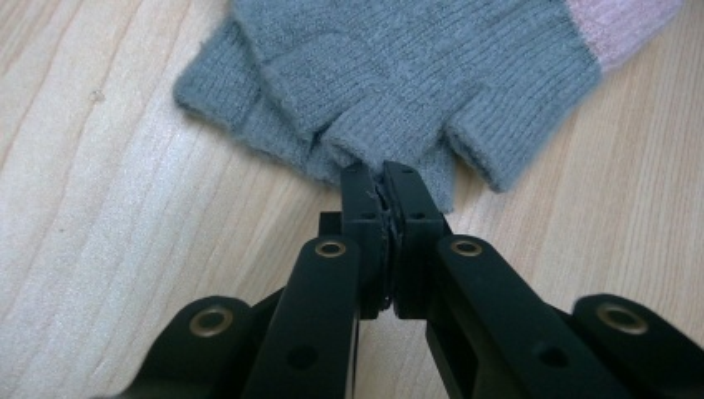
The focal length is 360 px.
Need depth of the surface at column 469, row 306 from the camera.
6.0 centimeters.
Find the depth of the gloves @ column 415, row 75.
11.5 centimeters.
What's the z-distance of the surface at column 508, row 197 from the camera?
12.8 centimeters.
